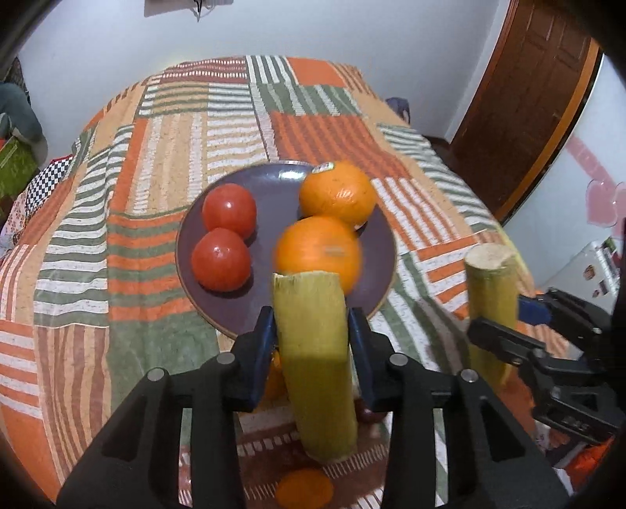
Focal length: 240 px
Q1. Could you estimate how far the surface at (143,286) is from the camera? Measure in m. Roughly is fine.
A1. approximately 0.17 m

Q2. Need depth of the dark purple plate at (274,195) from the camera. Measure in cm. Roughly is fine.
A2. approximately 24 cm

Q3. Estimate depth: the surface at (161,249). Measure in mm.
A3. approximately 190 mm

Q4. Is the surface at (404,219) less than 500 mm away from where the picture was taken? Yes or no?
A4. yes

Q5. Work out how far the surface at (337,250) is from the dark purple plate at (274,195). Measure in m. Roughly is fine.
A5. approximately 0.11 m

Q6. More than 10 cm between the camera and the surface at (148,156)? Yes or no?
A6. yes

